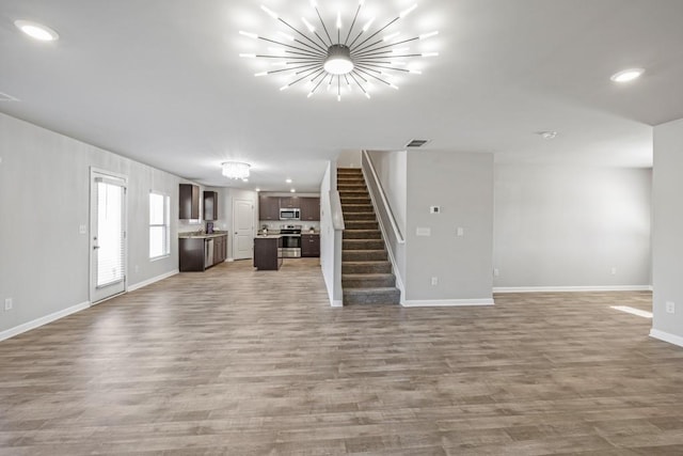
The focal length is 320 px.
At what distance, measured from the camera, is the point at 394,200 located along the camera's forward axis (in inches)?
226

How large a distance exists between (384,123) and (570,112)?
1824 mm

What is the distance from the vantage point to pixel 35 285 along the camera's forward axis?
12.5ft

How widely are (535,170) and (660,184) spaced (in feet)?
8.38

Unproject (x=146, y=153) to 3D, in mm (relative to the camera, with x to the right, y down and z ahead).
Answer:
(-3131, -1201, 5188)

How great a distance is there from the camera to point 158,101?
2955mm

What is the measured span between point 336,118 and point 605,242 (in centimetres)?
600

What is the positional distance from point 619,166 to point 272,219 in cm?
942

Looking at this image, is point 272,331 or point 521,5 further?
point 272,331

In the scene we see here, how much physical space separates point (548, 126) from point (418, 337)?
9.16ft

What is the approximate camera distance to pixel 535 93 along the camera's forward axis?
108 inches

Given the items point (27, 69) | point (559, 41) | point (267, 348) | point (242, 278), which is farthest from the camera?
point (242, 278)

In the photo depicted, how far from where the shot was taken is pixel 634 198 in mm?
6281

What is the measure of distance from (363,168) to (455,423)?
7169mm

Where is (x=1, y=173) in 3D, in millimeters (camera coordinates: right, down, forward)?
(-3549, -568, 3369)

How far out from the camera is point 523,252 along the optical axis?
6.04m

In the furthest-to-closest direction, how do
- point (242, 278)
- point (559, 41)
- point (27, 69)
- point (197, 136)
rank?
point (242, 278) > point (197, 136) > point (27, 69) > point (559, 41)

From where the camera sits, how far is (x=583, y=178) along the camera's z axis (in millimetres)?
6160

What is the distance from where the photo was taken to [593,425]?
2049 mm

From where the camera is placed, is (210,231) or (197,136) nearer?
(197,136)

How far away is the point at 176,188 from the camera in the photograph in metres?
7.78

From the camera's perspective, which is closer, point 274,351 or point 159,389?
point 159,389

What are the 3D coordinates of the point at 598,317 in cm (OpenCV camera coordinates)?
(351, 123, 441)
